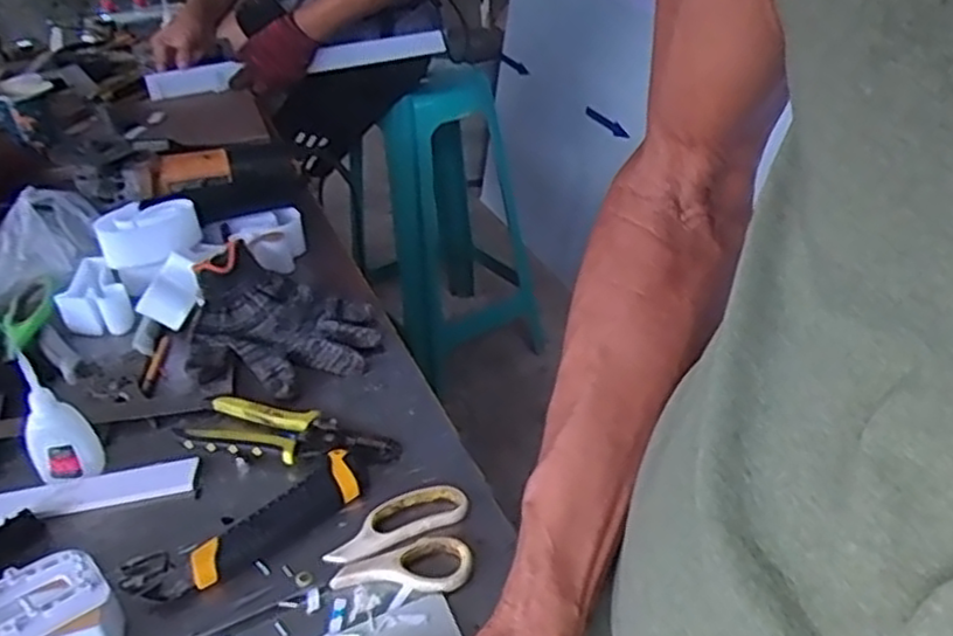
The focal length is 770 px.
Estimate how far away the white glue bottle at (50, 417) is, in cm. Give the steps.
Edges: (16, 352), (79, 478)
Physical size parallel to the image plane: about 10.3 cm
Size in pixels = sqrt((79 - 16)^2 + (478 - 352)^2) = 141 px
Depth = focal length * physical size / size in pixels = 770 * 10.3 / 141 = 56.2 cm
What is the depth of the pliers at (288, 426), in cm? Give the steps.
Edges: (180, 426), (391, 461)
Physical size parallel to the image plane: about 17.1 cm
Size in pixels = sqrt((391 - 180)^2 + (461 - 426)^2) = 214 px
Depth = focal length * physical size / size in pixels = 770 * 17.1 / 214 = 61.5 cm
